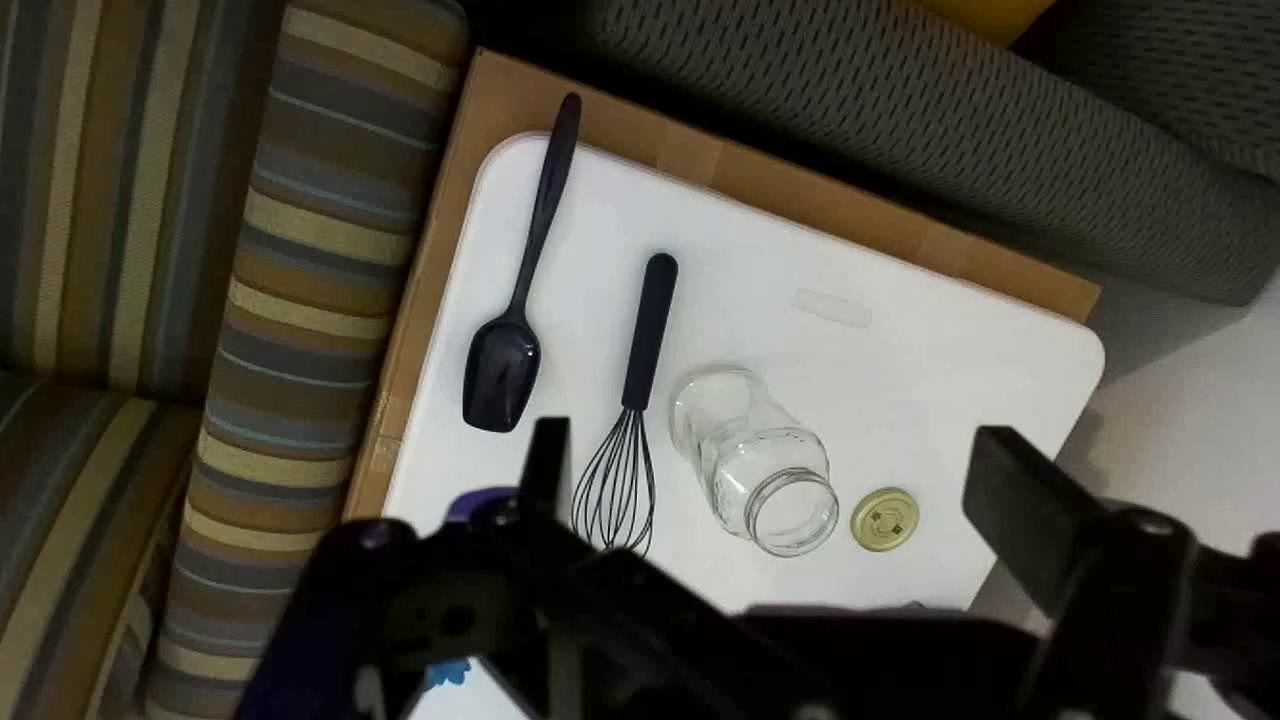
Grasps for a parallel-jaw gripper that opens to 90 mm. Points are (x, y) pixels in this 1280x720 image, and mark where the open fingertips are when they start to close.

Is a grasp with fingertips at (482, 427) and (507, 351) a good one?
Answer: No

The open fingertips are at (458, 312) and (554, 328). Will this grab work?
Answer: No

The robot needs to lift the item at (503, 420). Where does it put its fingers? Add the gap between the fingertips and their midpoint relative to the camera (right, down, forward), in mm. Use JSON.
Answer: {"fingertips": [[452, 360], [545, 381]], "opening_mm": 73, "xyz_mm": [-109, 5, 571]}

